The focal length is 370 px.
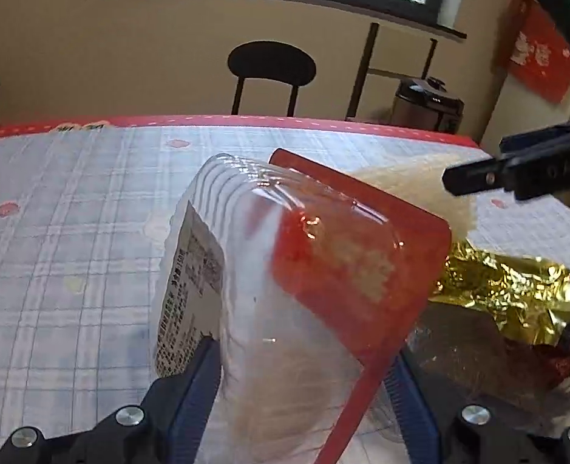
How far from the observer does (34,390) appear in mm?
179

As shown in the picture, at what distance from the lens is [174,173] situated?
39.5 cm

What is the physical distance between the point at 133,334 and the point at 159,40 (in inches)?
44.50

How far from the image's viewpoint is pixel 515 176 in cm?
14.5

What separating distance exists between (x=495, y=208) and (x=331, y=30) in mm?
1108

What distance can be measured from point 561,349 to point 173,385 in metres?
0.270

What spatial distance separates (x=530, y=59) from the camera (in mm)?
1367

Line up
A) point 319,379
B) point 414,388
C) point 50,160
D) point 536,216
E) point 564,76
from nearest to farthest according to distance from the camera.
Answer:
point 414,388
point 319,379
point 50,160
point 536,216
point 564,76

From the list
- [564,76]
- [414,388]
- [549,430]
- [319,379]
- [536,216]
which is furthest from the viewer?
[564,76]

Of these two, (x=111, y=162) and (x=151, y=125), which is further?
(x=151, y=125)

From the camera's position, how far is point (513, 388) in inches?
8.81

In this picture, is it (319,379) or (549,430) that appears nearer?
(319,379)

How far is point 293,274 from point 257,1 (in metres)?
1.290

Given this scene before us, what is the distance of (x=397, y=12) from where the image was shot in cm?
131.5

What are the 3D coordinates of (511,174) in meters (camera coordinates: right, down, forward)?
(0.103, -0.028, 0.147)

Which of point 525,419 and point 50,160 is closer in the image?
point 525,419

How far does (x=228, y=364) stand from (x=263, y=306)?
0.024 meters

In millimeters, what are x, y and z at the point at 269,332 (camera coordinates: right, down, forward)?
(-5, 29, 104)

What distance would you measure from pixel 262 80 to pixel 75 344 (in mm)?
1291

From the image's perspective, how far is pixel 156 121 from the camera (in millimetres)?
500

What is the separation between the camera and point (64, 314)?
23.0 cm

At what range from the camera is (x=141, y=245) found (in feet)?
0.980

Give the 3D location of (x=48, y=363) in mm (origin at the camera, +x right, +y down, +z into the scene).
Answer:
(-155, 83, 197)
